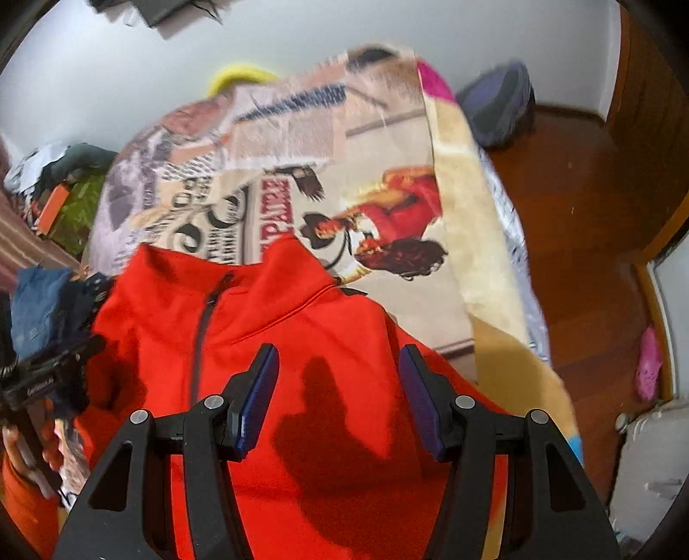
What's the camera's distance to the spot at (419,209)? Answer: 0.293 m.
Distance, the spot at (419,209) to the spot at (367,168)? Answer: 0.099 m.
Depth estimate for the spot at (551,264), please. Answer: 0.659 m.
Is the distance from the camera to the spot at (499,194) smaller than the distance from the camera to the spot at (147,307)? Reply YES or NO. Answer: NO.
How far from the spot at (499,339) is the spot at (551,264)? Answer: 0.765 m.
